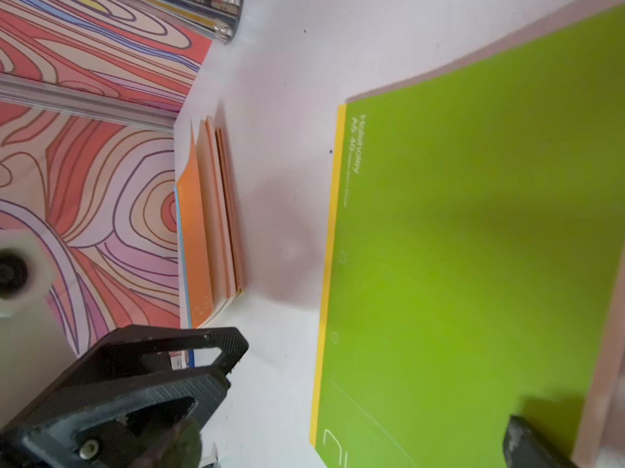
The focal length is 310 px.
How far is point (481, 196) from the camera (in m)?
0.119
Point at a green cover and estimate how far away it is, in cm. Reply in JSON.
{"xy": [488, 166], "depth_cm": 11.6}
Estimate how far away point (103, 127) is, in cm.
65.8
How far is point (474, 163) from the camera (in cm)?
12.2
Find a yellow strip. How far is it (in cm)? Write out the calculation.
Location: (342, 109)
Edges: (311, 444), (342, 104)
Size in pixels = √((342 − 311)² + (444 − 104)²) = 341 px
True size ≈ 22.1 cm
Depth = focal length × true size ÷ size in pixels = 310 × 22.1 ÷ 341 = 20.1 cm
